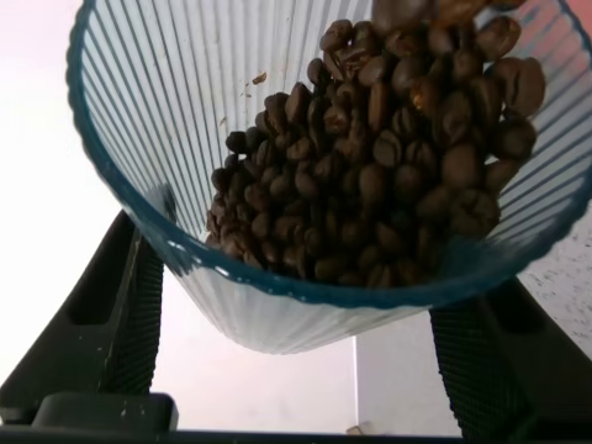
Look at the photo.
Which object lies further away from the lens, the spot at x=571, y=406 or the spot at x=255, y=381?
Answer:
spot at x=255, y=381
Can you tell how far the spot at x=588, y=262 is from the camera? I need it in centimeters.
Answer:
22.6
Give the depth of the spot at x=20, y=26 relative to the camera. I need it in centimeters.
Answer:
31.9
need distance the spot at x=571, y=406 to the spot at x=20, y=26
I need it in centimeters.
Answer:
42.7
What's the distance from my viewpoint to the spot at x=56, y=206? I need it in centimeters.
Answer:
39.9
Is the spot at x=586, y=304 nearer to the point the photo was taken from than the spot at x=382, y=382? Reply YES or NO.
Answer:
YES
